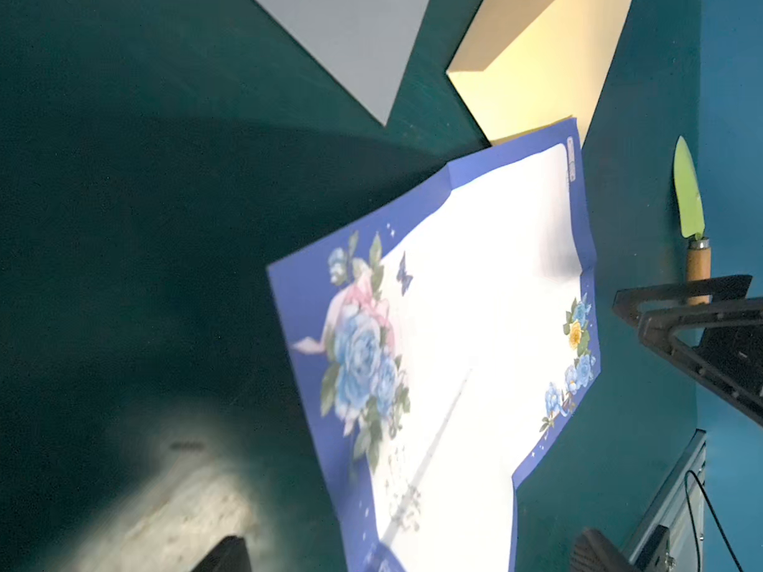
Please say distance from gripper finger tip until the yellow envelope. -> 22 centimetres.
From the jaws, how far left or right is the paper at pixel (x=437, y=314)? -> Right: 1 centimetre.
how much further does the gripper need to advance to be level with the paper at pixel (x=437, y=314) -> 10 centimetres.
